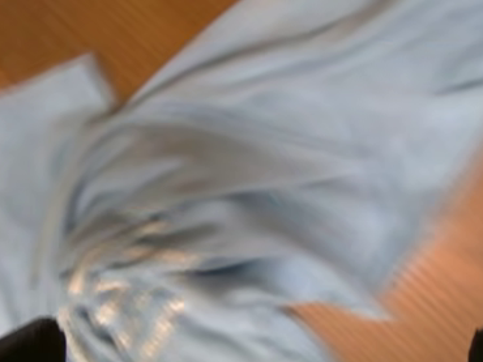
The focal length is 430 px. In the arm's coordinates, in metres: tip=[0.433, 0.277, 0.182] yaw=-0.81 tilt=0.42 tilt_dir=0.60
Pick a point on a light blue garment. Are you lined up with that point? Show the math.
Light blue garment: pixel (251, 191)
Where the gripper would land: (247, 234)
Gap right in the image: about 0.002 m
Gap up in the image: about 0.027 m
Image right, in the arm's axes = (cos(yaw), sin(yaw)) = (cos(-0.81), sin(-0.81)) = (0.689, -0.724)
Image up, in the arm's axes = (-sin(yaw), cos(yaw)) = (0.724, 0.689)
Move = gap right * image right + gap up * image up = 0.002 * (0.689, -0.724) + 0.027 * (0.724, 0.689) = (0.021, 0.017) m
Goal = tip + move = (0.433, 0.277) + (0.021, 0.017) = (0.454, 0.294) m
Distance to move = sqrt(0.021^2 + 0.017^2) = 0.027 m
Lined up (within 0.02 m)? 0.027 >= 0.02, so no
